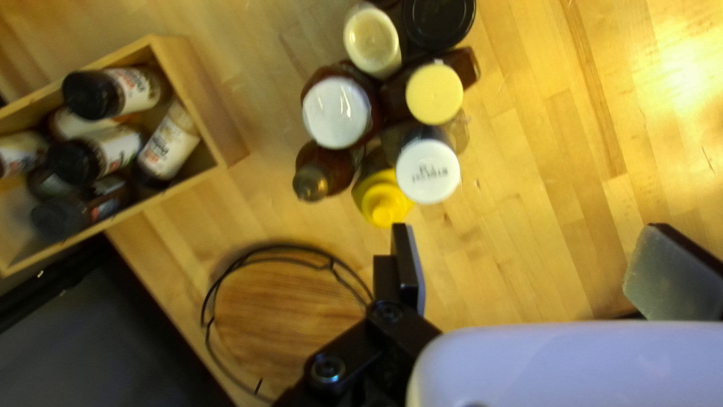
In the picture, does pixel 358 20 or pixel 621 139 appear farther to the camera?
pixel 621 139

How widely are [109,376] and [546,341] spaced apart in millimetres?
754

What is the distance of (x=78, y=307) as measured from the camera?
0.639 m

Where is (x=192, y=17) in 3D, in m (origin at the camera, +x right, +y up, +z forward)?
(-0.184, 0.214, 0.436)

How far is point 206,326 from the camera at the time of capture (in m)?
0.592

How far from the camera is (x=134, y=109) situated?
406 millimetres

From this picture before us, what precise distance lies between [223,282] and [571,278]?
44.8cm

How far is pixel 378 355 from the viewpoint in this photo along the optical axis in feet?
0.326

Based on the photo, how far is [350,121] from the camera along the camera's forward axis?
0.308 m

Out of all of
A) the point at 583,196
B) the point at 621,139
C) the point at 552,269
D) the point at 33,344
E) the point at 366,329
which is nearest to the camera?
the point at 366,329

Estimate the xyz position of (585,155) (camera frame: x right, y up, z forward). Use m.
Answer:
(0.250, 0.061, 0.437)

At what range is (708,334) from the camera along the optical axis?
0.078 m

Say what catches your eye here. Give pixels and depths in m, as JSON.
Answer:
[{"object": "round basket", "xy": [286, 316], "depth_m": 0.538}, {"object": "yellow bottle", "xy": [383, 204], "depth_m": 0.336}]

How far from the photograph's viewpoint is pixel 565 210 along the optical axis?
462 mm

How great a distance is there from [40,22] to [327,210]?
0.399 meters

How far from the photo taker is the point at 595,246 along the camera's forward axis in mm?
473

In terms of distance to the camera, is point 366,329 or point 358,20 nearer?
point 366,329

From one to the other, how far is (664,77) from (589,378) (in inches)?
17.94
